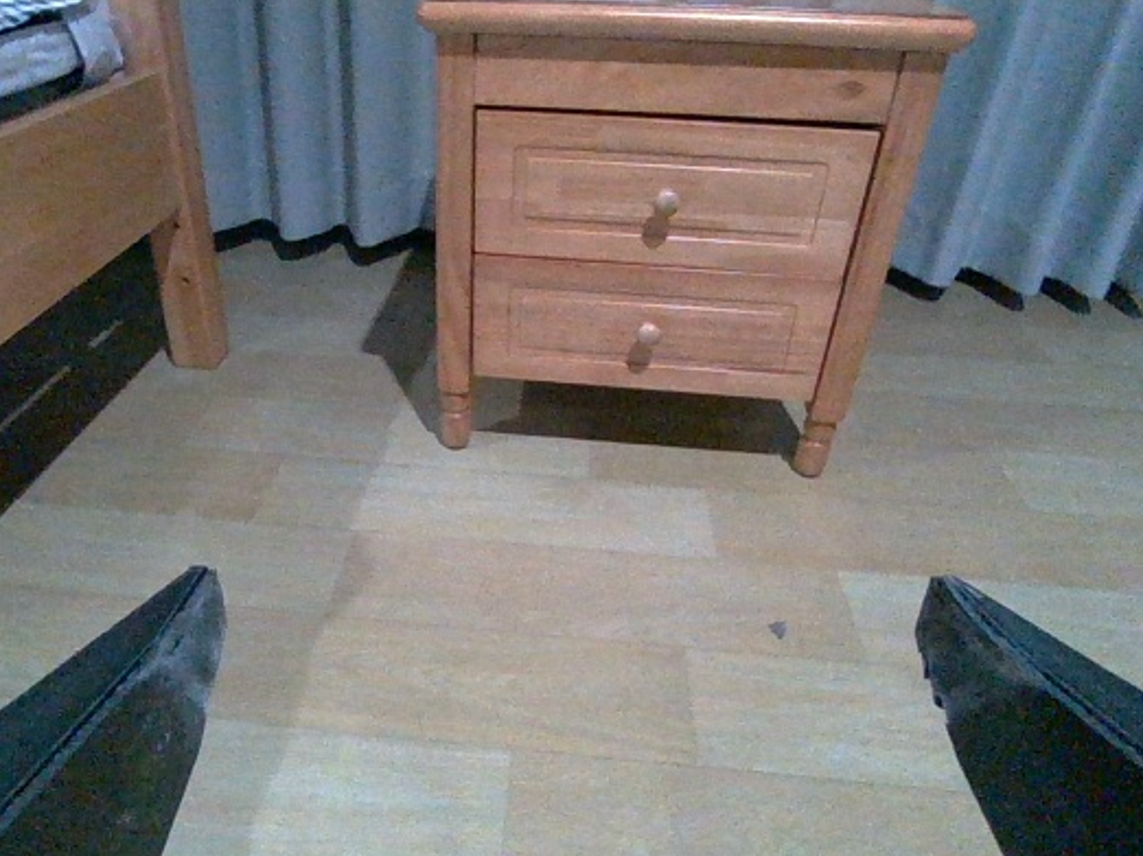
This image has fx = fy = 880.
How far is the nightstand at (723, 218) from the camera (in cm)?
82.8
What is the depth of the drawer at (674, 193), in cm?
82.1
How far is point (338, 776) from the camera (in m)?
0.649
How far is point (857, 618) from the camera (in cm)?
79.6
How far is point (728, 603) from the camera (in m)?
0.815
